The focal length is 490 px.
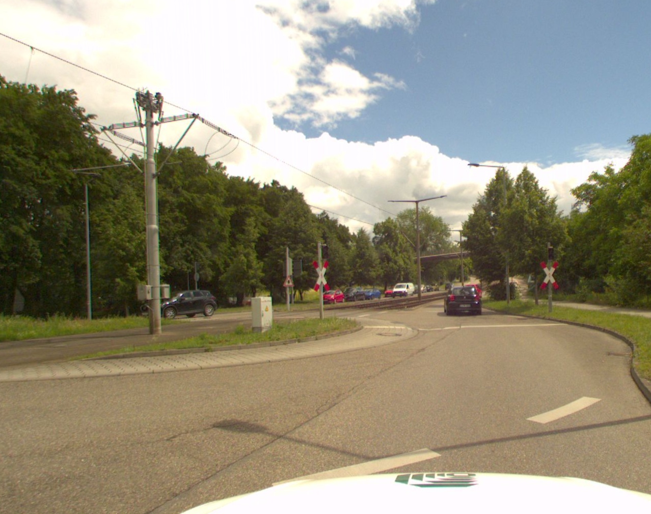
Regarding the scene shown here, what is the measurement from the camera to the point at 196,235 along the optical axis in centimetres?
4996

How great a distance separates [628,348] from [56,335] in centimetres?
1807

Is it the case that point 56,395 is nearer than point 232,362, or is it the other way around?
point 56,395

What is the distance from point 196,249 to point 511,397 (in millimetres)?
41026

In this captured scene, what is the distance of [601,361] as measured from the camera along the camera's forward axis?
28.5 ft

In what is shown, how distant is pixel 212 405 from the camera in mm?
6813

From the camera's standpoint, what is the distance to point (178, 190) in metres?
45.4

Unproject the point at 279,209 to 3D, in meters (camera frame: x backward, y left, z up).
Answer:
(-58.72, 4.54, 5.16)

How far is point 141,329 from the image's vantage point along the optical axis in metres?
21.6

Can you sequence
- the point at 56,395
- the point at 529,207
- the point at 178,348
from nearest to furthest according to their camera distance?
the point at 56,395 → the point at 178,348 → the point at 529,207

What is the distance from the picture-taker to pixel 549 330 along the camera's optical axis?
15123mm

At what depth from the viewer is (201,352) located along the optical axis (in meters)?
11.5

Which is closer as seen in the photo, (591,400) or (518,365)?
(591,400)

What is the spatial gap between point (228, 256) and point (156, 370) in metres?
40.8

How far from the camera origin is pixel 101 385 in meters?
8.54

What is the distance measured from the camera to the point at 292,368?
952 centimetres

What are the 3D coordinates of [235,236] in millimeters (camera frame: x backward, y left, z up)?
(-53709, 8534, 1900)

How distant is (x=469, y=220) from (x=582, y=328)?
793 inches

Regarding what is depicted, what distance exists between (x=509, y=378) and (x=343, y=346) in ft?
16.8

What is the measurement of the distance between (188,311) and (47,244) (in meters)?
13.1

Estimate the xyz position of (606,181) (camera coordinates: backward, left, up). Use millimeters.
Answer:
(-30603, -19053, 5123)

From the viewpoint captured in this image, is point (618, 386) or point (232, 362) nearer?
point (618, 386)

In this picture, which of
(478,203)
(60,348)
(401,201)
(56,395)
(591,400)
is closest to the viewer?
(591,400)
